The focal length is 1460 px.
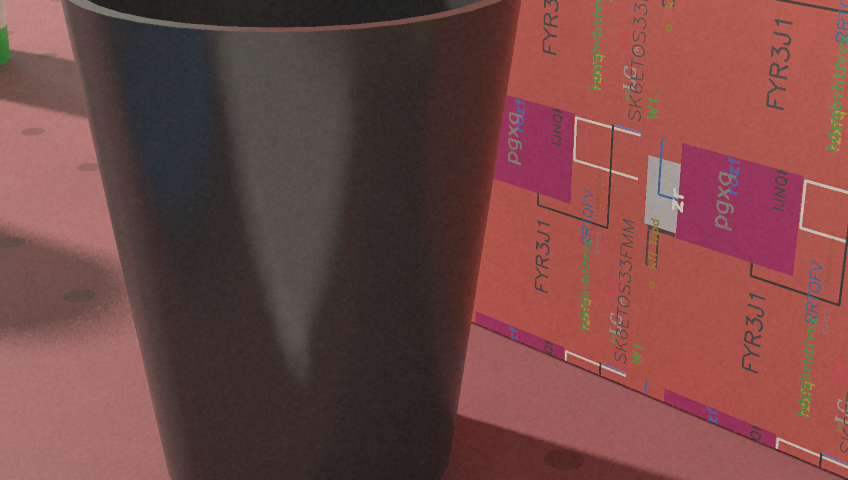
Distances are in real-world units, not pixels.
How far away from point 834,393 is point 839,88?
0.07m

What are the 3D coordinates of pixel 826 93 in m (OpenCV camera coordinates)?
(0.081, -0.030, 0.295)

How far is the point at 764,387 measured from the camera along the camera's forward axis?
0.33 meters

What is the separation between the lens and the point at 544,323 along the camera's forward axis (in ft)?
1.21

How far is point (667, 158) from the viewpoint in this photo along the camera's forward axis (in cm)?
32.8

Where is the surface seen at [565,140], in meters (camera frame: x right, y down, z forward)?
(0.034, -0.024, 0.348)

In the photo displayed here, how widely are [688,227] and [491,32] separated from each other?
0.08 m

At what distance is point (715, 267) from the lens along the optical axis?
32.7 centimetres

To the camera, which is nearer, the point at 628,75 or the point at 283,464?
the point at 283,464

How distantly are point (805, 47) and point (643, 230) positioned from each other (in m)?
0.06

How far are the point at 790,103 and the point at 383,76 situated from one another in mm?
95

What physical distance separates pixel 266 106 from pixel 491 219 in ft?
0.42

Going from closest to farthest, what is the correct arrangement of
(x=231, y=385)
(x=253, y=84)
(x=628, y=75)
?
(x=253, y=84) < (x=231, y=385) < (x=628, y=75)

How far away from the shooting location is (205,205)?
0.27m

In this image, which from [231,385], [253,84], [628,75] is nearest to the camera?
[253,84]

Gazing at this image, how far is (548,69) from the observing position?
34.6cm

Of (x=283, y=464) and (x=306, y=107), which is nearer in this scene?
(x=306, y=107)

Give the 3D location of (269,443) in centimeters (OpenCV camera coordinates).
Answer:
(-3.1, 4.0, 28.9)

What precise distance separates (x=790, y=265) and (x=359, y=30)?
0.12m

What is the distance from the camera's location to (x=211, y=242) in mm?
269

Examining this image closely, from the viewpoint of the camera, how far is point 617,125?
0.34 meters

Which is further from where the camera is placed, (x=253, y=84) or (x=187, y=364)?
(x=187, y=364)

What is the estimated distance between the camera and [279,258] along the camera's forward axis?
268mm
